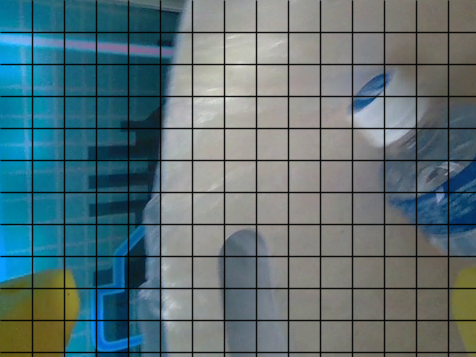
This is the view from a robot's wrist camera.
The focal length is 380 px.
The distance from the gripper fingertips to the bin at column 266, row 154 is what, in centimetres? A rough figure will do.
9
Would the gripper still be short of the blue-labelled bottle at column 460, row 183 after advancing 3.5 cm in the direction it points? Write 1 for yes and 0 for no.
1
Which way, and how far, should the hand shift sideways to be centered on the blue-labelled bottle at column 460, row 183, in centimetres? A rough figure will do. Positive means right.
9
